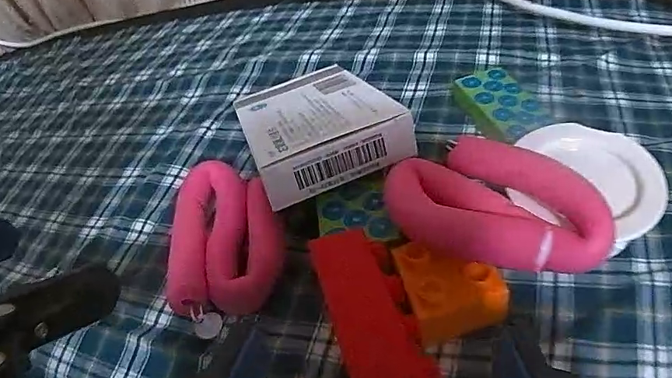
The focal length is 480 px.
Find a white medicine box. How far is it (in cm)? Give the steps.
Pixel: (326, 138)
Opposite edges: (252, 157), (399, 103)
Size in pixels = √((399 - 252)² + (157 - 103)²) = 157 px
True size ≈ 6.3 cm
Distance = focal length × true size / size in pixels = 480 × 6.3 / 157 = 19.3 cm
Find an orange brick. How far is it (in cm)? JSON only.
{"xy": [450, 290], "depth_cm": 15.0}
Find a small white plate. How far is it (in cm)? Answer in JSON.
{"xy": [614, 177], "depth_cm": 17.1}
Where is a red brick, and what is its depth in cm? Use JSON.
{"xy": [372, 333], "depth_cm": 13.0}
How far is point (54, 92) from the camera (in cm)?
36.8
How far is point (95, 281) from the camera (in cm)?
13.4
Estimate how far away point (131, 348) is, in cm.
16.9
